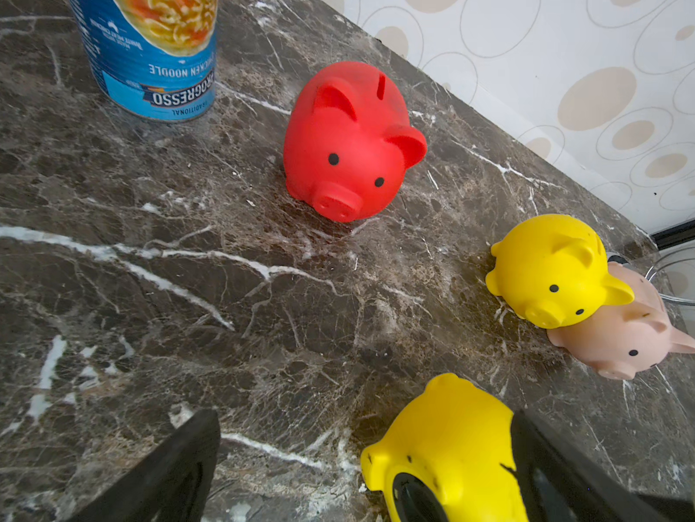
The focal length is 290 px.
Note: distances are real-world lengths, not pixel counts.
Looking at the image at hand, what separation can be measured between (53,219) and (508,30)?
0.559 meters

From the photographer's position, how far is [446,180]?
37.7cm

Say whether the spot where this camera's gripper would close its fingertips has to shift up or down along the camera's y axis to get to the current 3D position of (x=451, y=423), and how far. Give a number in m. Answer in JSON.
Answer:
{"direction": "down", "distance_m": 0.037}

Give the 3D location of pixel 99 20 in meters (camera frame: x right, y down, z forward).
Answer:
(-0.145, -0.132, 0.179)

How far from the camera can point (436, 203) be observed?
35.2cm

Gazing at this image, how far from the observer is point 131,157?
224 millimetres

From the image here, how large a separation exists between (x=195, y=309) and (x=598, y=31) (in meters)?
0.604

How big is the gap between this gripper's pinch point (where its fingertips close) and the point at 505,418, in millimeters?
119

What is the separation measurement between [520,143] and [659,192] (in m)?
0.366

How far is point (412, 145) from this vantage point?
20.1cm

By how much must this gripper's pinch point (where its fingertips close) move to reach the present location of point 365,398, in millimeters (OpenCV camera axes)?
(10, 52, 138)

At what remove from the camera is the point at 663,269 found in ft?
2.114

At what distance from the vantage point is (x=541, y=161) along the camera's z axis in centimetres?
51.7

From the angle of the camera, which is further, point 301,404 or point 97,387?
point 301,404

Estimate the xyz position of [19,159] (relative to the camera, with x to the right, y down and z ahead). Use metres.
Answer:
(-0.207, -0.060, 0.196)

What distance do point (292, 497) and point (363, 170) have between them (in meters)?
0.208

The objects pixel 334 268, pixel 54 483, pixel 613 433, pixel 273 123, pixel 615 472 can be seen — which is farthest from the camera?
pixel 613 433

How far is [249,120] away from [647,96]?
24.34 inches

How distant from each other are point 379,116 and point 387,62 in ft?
0.906

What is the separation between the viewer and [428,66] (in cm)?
47.3

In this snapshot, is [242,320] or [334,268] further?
[334,268]

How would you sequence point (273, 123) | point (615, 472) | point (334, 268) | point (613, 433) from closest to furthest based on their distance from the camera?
point (334, 268)
point (273, 123)
point (615, 472)
point (613, 433)

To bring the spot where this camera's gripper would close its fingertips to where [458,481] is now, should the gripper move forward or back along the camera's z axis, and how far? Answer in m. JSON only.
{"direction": "forward", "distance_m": 0.050}

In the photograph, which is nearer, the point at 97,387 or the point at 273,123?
the point at 97,387

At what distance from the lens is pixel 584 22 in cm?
39.2

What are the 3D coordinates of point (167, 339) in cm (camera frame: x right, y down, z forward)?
(-11.5, 4.7, 19.4)

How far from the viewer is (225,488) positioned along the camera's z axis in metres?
0.180
